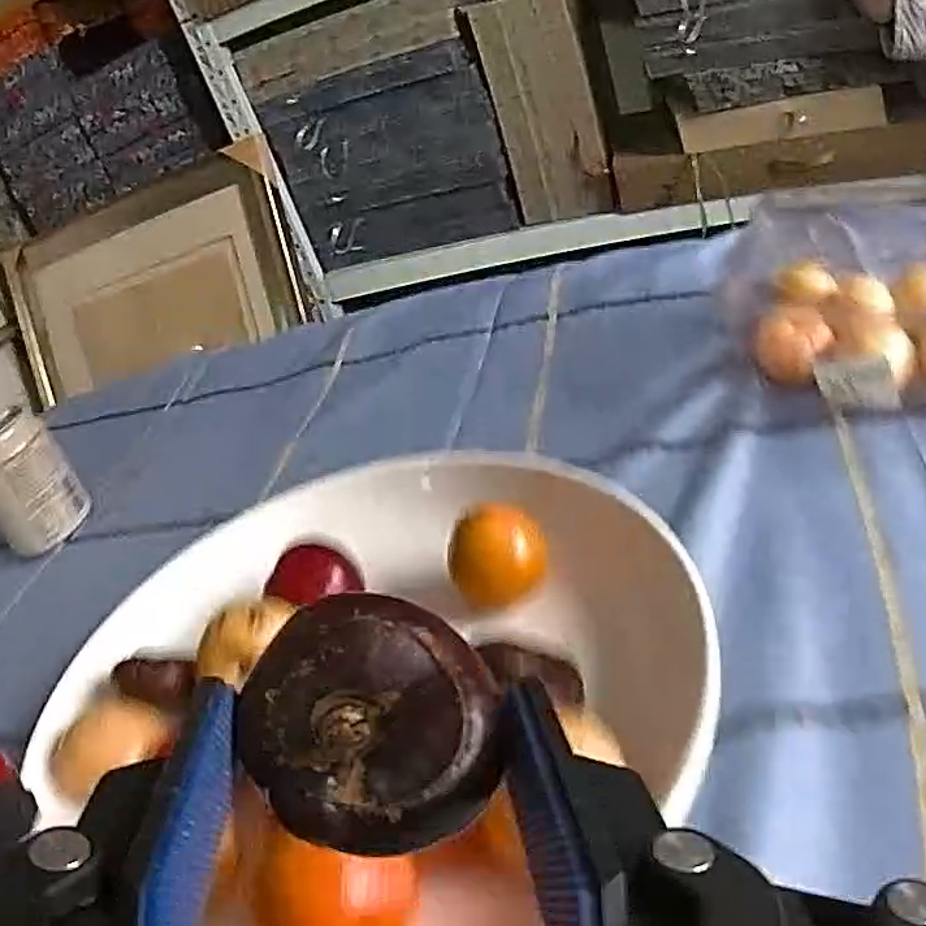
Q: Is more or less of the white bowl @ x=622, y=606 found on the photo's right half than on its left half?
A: more
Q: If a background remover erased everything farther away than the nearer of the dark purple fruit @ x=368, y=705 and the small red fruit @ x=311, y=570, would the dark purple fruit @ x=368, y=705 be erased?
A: no
